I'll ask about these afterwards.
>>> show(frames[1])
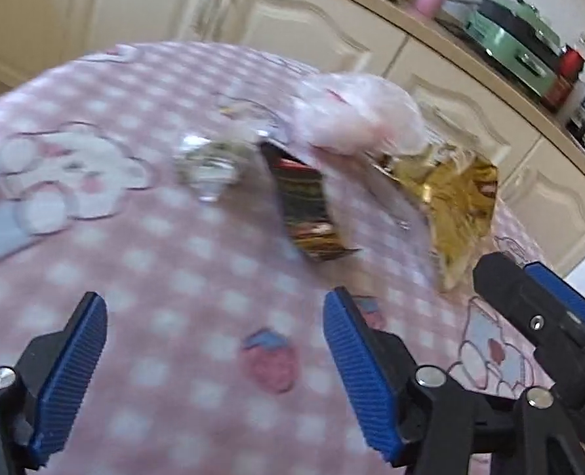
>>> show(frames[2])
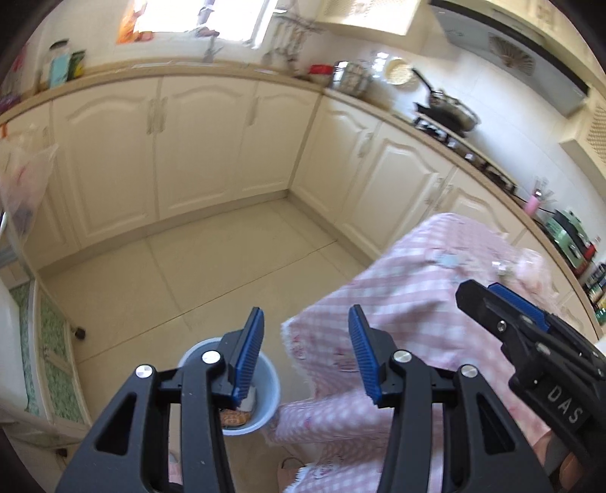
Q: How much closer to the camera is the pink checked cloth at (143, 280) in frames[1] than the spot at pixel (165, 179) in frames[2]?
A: 683 millimeters
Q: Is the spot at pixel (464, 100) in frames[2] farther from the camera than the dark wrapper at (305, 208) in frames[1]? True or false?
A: True
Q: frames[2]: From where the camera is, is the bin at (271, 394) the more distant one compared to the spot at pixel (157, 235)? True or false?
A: False
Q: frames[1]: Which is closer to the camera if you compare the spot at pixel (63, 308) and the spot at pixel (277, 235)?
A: The spot at pixel (63, 308)
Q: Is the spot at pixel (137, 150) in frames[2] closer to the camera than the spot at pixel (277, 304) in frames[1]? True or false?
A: False
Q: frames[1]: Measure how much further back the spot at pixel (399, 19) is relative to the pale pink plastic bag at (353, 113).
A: 448 millimeters
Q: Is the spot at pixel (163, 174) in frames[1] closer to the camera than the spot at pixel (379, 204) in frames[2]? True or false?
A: True
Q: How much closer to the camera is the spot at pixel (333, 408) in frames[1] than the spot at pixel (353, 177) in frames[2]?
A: 997 millimeters
